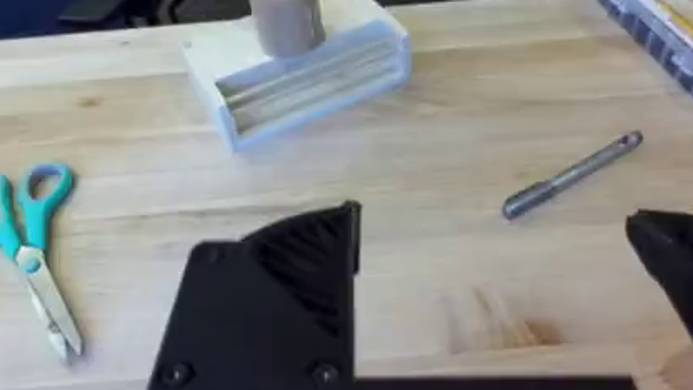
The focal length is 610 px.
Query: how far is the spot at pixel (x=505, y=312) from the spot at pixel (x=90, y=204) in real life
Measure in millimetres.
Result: That's roughly 341 millimetres.
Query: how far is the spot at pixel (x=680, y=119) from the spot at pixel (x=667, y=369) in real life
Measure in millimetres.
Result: That's roughly 234 millimetres.
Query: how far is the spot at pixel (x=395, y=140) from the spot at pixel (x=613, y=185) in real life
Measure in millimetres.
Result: That's roughly 179 millimetres.
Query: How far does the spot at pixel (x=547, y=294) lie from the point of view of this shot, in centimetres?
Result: Depth: 41.8 centimetres.
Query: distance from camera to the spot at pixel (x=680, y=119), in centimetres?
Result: Maybe 51.1 centimetres.
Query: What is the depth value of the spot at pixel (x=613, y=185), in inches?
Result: 18.6 inches from the camera.
